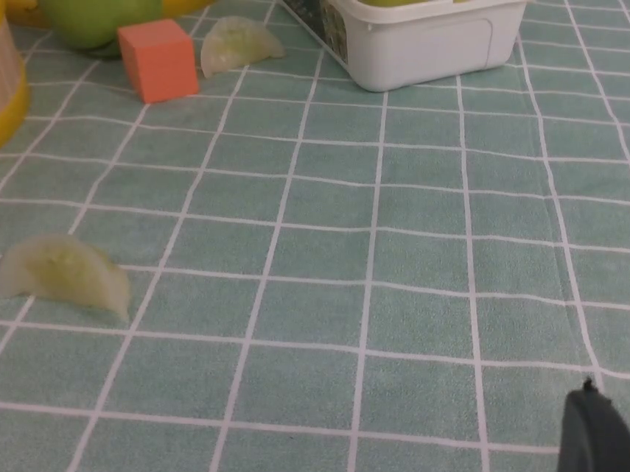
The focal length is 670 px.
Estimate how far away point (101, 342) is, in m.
0.282
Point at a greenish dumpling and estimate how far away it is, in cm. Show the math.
Pixel: (63, 273)
Edges: (59, 301), (72, 236)
Apparent span = sqrt((72 - 59)^2 + (301 - 236)^2) = 66 px
Physical span ≈ 3.0 cm
Distance from the camera = focal length * physical span / apparent span = 670 * 3.0 / 66 = 30.5 cm
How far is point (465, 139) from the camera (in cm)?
40.9
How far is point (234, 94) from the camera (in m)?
0.438
